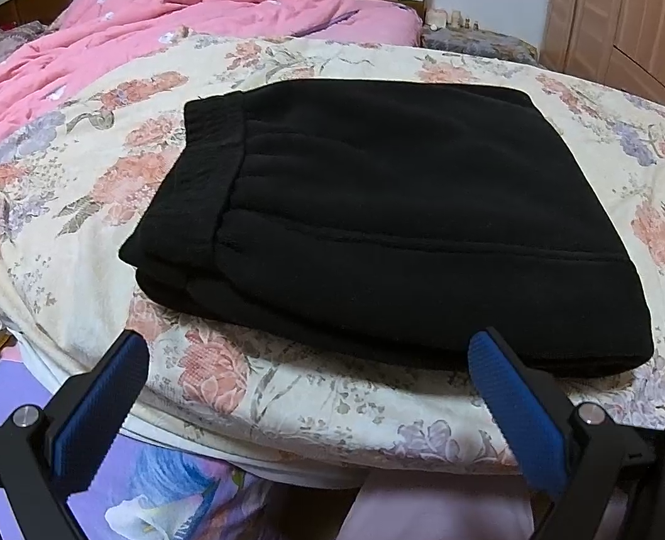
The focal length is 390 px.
**Where in the image do you see the pants, and how far from the camera (in cm)? Don't guess: give "n/a" if it isn't shown.**
(394, 213), 18.9 cm

**How far into the scene is the point at (56, 312), counting from the camera? (Unit: cm) Just the number.**
22.6

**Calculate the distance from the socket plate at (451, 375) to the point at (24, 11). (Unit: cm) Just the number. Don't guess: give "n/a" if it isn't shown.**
n/a

